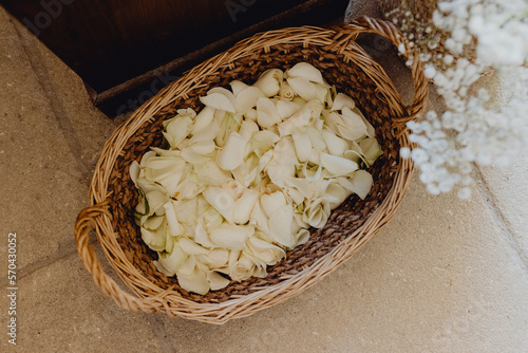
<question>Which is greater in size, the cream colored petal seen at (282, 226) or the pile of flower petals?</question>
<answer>The pile of flower petals.</answer>
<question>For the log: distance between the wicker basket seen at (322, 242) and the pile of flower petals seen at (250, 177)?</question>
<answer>105 mm.</answer>
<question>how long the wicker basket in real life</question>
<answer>402 mm.</answer>
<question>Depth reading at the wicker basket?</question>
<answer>781 mm.</answer>
